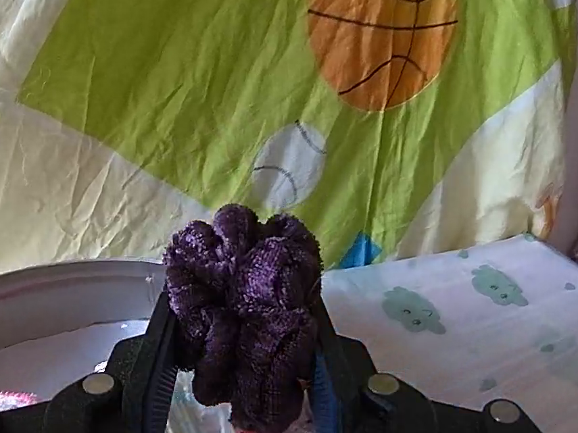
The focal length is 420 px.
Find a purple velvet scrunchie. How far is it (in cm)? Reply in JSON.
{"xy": [241, 286], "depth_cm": 10.4}
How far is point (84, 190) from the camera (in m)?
0.321
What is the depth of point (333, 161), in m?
0.330
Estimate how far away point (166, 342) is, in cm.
9.4
